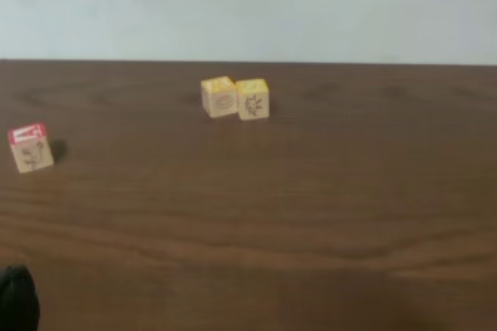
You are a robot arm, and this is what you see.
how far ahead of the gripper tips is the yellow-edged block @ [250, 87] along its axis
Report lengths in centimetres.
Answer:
Still 37.9 centimetres.
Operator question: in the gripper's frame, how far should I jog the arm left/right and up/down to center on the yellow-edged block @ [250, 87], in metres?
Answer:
Move 0.017 metres to the left and 0.091 metres down.
